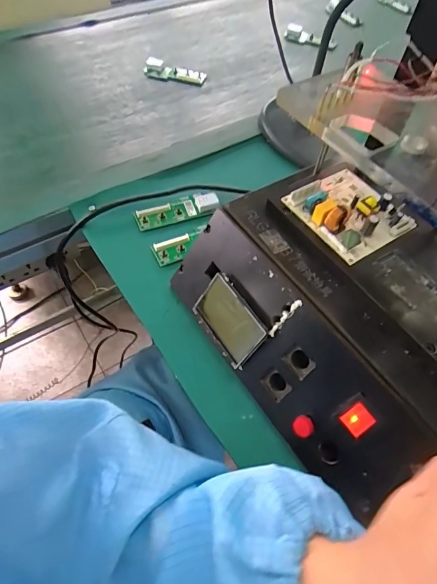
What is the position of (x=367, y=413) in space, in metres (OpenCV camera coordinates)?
(0.107, 0.087, 0.281)

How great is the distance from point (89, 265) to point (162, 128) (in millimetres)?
762

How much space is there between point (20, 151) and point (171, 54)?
35.9 cm

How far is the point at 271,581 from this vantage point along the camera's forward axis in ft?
0.599

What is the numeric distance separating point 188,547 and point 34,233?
373 mm

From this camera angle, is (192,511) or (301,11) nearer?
(192,511)

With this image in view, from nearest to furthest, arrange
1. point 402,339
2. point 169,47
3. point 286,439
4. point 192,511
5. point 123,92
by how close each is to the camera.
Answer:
1. point 192,511
2. point 402,339
3. point 286,439
4. point 123,92
5. point 169,47

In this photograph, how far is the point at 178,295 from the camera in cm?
39.6

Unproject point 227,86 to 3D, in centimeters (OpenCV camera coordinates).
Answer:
(1.5, -33.3, 63.6)

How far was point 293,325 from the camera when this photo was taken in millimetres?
319

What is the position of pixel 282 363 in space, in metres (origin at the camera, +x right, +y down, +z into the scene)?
(0.053, 0.059, 0.325)

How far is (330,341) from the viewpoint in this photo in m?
0.301

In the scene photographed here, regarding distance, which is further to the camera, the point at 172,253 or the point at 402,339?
the point at 172,253

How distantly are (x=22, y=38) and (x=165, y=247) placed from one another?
571 mm

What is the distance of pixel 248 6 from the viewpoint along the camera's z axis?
34.24 inches

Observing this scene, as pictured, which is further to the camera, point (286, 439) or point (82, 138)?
point (82, 138)

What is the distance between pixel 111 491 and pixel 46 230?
31.4 centimetres

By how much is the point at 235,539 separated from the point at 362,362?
0.152 m

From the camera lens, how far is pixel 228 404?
34.7cm

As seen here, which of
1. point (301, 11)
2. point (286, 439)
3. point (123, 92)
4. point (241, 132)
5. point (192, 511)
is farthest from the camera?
point (301, 11)

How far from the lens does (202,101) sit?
61.0cm

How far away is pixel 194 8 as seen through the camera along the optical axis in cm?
80.9

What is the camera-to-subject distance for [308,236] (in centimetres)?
34.1
